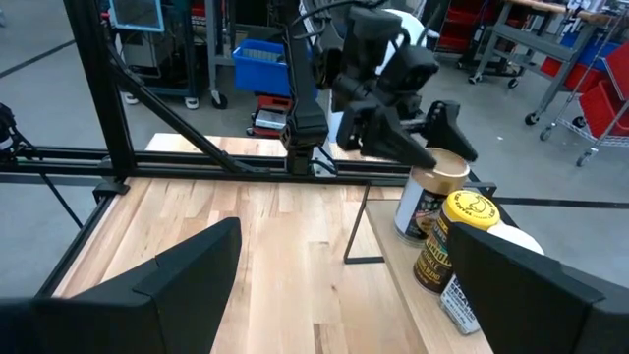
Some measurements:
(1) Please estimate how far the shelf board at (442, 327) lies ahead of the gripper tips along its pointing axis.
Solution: 5.7 inches
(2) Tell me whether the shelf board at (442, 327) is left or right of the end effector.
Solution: Right
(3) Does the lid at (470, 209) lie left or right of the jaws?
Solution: Right
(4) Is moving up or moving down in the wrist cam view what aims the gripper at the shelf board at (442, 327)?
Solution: Down
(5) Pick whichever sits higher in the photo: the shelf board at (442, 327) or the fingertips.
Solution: The fingertips
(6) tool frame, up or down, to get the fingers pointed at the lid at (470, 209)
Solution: Down
